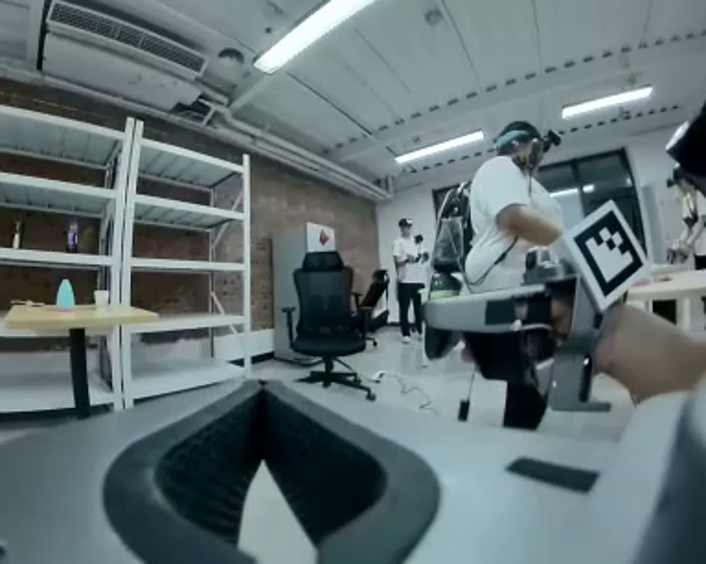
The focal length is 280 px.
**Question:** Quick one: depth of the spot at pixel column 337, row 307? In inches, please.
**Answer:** 89.7

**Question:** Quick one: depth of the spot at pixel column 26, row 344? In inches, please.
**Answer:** 42.5

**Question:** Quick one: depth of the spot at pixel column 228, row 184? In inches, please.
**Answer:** 103.5

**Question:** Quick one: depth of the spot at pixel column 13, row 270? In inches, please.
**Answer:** 38.8

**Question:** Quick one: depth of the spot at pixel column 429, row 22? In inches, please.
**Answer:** 68.4

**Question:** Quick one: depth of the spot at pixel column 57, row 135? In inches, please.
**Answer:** 36.7

